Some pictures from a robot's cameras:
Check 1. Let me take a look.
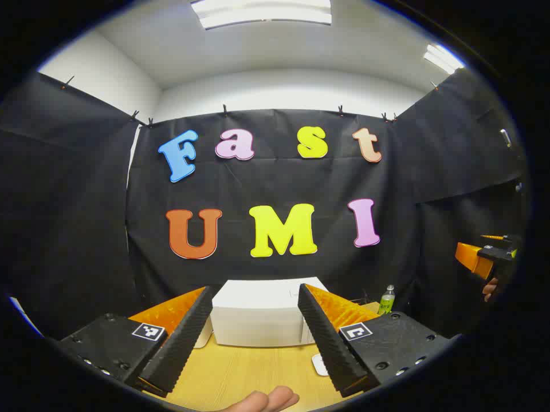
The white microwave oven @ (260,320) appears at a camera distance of 46.4 cm.
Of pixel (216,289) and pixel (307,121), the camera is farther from pixel (307,121).
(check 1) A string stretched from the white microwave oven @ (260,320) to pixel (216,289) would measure 45.7 cm.
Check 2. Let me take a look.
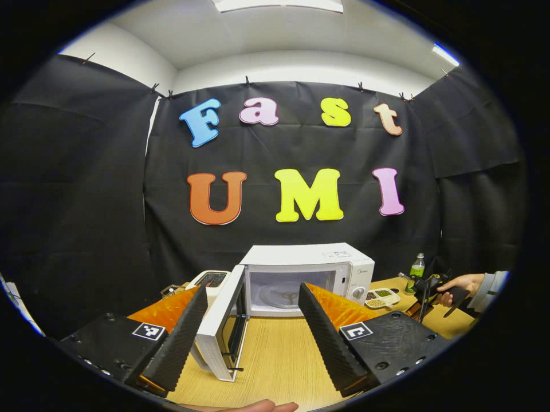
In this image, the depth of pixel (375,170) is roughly 88.8 cm.
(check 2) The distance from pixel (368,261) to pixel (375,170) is 64.8 cm.
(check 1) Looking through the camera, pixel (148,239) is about 83.7 cm away.
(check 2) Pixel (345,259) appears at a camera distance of 50.6 cm.
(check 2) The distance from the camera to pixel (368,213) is 86.7 cm.
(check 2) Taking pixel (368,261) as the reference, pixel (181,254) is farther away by 40.0 cm.
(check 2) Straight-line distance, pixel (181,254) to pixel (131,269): 31.2 cm.
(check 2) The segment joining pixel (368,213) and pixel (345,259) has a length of 47.3 cm.
